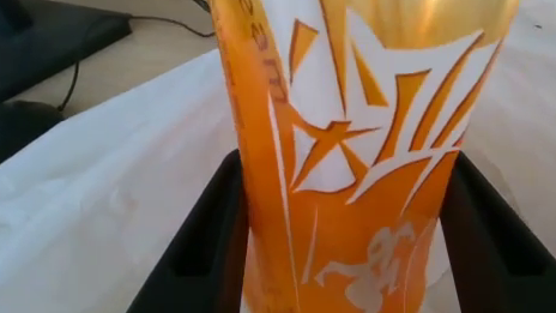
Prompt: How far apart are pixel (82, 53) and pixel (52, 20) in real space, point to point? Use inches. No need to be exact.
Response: 3 inches

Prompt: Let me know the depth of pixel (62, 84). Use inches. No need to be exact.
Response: 12 inches

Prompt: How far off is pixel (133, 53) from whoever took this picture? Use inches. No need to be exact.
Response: 13 inches

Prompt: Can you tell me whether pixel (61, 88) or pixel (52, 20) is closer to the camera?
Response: Pixel (61, 88)

